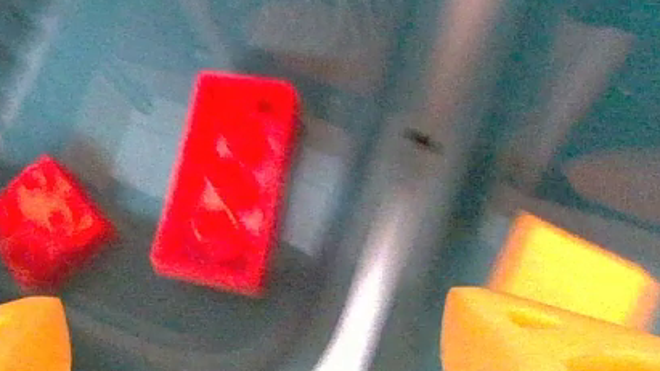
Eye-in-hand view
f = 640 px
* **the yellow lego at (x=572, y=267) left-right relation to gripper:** right
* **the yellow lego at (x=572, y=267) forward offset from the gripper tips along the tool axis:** 53 millimeters
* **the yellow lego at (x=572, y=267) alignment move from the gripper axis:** right 80 millimeters / down 36 millimeters
